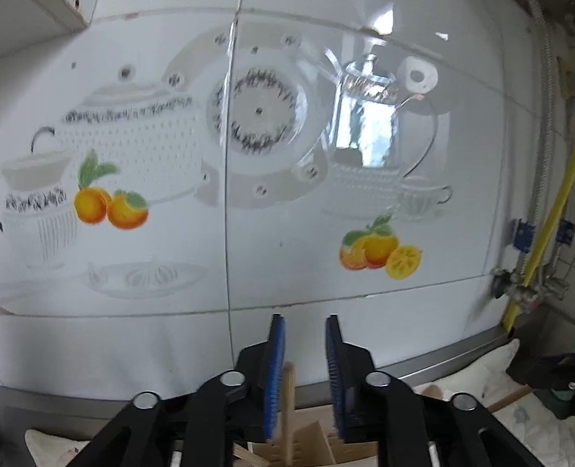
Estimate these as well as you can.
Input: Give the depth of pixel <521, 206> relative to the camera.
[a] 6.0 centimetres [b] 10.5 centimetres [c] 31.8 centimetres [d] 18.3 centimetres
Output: c
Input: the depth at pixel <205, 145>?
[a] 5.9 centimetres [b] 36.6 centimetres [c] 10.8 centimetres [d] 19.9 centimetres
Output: d
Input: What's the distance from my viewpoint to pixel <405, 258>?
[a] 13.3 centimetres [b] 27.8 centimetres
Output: b
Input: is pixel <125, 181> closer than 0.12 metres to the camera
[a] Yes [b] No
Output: b
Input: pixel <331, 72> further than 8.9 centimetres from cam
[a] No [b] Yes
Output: b
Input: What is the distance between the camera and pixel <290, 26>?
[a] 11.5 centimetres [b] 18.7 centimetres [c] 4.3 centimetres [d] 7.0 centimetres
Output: b
